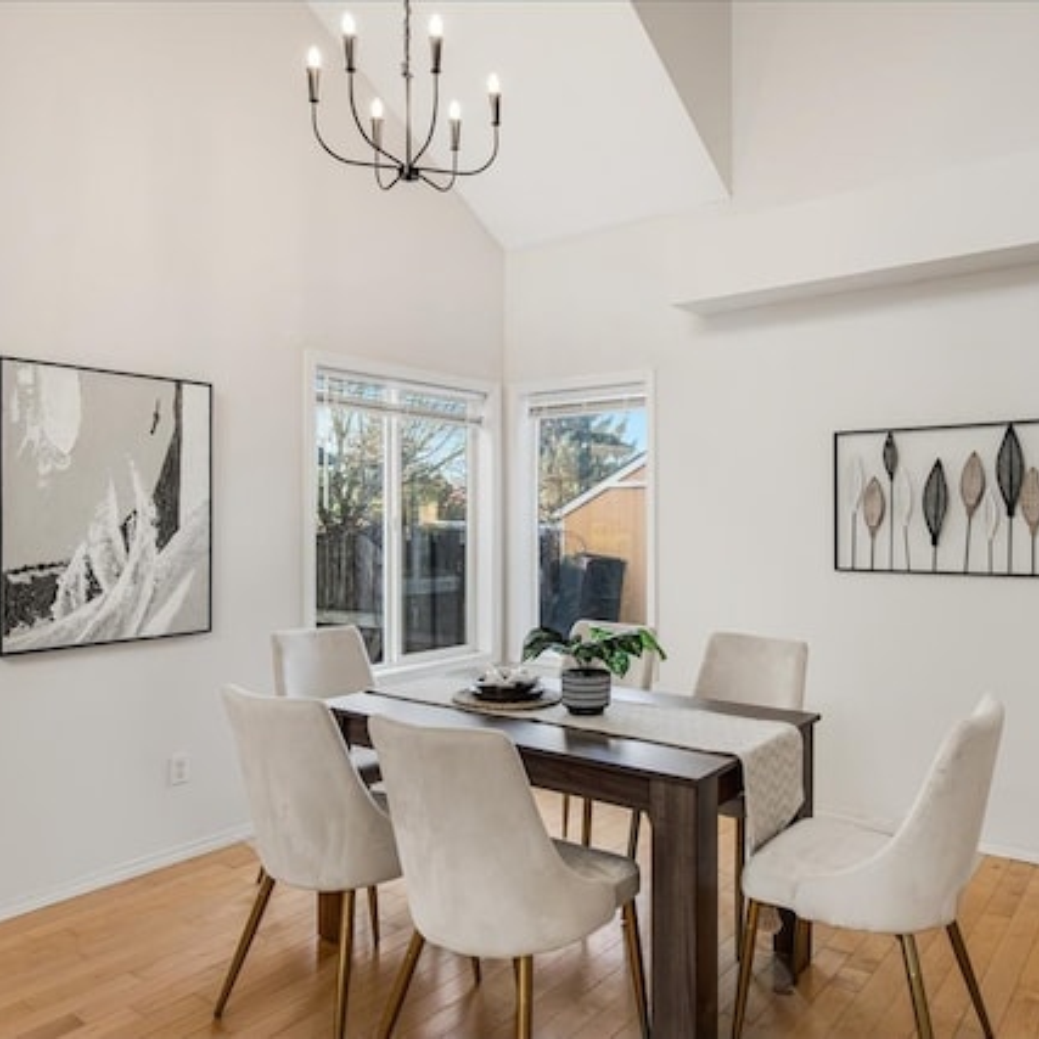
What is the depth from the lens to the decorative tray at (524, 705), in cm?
283.4
